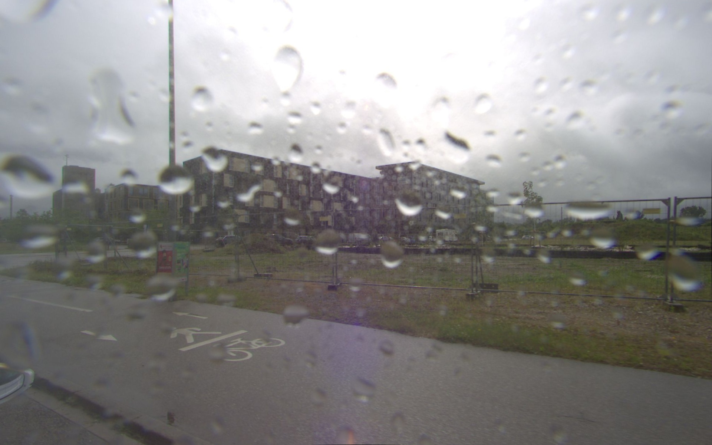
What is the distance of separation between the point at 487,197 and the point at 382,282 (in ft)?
102

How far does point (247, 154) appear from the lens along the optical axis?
67.9 metres

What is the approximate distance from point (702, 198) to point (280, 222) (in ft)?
231

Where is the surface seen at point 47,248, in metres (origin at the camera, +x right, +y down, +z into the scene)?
(-37.93, 2.27, 44.71)

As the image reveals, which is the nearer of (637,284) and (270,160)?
(637,284)

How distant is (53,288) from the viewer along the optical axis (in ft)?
32.1

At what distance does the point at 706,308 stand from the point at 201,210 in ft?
239

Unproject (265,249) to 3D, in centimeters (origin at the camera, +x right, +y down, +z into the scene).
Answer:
(-771, 162, 3094)

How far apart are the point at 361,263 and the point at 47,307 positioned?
14.5 meters

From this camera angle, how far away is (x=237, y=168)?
6658 cm

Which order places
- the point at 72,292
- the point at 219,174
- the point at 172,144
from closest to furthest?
the point at 172,144, the point at 72,292, the point at 219,174

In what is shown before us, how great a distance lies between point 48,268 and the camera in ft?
45.4

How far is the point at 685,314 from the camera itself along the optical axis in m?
6.37

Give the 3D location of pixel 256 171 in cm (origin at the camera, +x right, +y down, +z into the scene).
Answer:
(-1904, -1061, 6965)

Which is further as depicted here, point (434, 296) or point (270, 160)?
point (270, 160)

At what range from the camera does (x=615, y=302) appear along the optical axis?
7.42 meters

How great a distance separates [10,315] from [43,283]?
596cm

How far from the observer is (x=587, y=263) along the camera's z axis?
2026 cm

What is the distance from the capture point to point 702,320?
19.6 feet

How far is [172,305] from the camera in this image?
7709mm

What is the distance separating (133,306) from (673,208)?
10.4m

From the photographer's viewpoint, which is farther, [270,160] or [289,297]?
[270,160]

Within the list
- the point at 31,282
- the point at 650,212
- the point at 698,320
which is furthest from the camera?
the point at 31,282
